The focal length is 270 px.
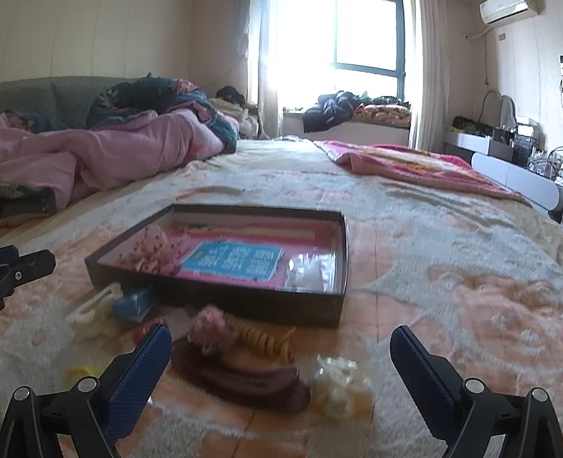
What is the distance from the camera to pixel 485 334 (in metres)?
0.205

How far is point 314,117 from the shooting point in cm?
271.4

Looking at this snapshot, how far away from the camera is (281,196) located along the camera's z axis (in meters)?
0.616

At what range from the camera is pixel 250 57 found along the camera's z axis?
238.9 cm

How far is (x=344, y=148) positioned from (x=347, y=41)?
245.0 centimetres

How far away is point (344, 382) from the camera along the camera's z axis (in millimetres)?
144

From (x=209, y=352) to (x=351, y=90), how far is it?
3.486 meters

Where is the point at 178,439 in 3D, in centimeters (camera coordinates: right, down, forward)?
(-6.6, 13.0, 12.3)

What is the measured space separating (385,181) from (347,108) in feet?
7.445

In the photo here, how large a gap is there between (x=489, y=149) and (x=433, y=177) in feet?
5.248

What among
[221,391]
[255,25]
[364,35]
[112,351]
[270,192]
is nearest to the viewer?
[221,391]

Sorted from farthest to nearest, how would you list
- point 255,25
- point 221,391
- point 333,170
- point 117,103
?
1. point 255,25
2. point 117,103
3. point 333,170
4. point 221,391

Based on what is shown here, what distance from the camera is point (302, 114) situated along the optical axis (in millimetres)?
2775

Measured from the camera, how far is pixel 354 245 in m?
0.400

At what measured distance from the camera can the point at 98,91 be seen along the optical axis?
1275mm

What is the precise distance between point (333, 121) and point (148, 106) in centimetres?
199.5

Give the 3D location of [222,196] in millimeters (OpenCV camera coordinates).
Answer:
(-137, -76, 617)

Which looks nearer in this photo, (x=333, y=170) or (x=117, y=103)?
(x=333, y=170)

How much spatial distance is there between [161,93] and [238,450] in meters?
1.510

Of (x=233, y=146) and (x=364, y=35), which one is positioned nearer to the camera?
(x=233, y=146)

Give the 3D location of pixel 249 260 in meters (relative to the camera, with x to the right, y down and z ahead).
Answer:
(-0.041, 0.040, 0.342)

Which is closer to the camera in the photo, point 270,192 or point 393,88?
point 270,192

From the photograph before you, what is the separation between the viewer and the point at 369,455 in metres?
0.114
